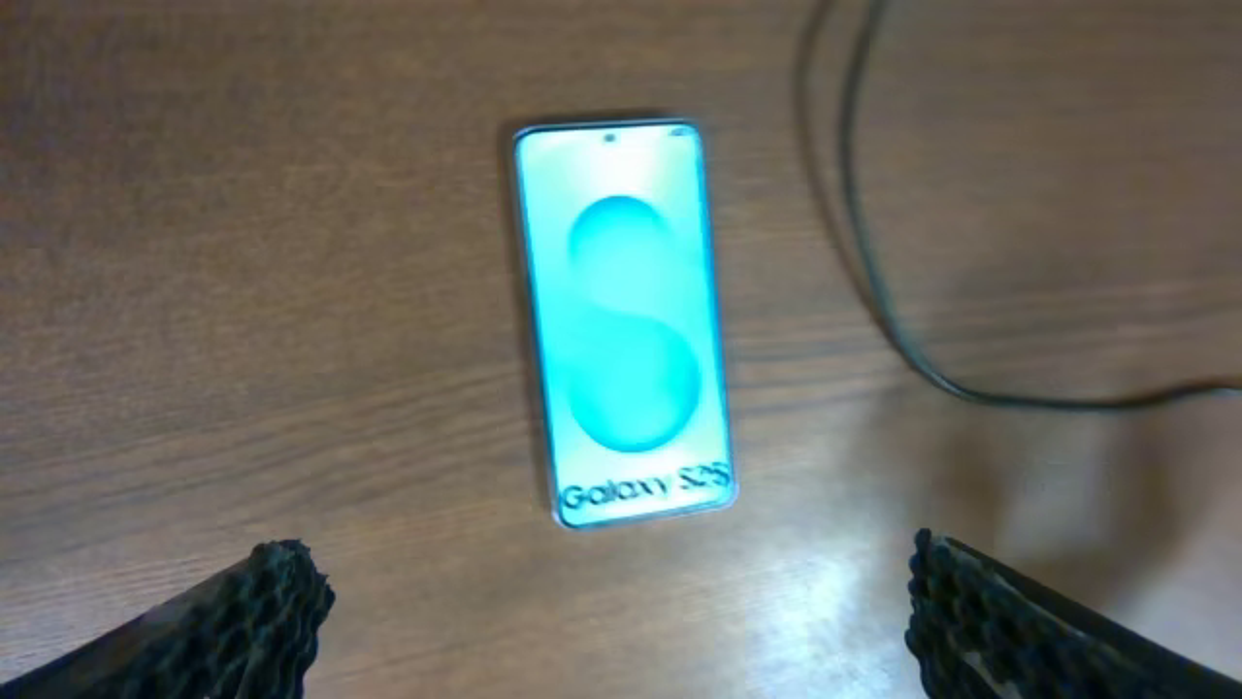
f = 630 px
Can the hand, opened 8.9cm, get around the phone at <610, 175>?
yes
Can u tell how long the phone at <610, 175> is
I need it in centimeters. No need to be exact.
15
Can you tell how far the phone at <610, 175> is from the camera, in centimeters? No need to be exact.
23
